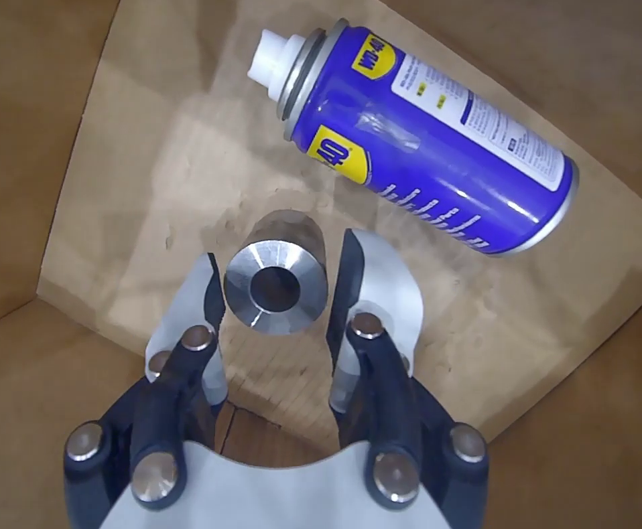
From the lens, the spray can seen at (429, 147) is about 10.9 centimeters away.
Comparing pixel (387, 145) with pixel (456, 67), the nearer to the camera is pixel (387, 145).
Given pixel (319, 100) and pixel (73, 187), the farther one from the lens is pixel (73, 187).
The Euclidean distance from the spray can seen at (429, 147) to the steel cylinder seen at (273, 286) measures 7.0 centimeters.
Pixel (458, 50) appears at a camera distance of 12.7 centimeters.
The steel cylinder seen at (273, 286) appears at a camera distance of 10.7 centimeters.
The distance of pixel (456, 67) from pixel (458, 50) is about 0.7 centimeters.
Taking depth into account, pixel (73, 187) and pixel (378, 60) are 16.1 centimeters apart.
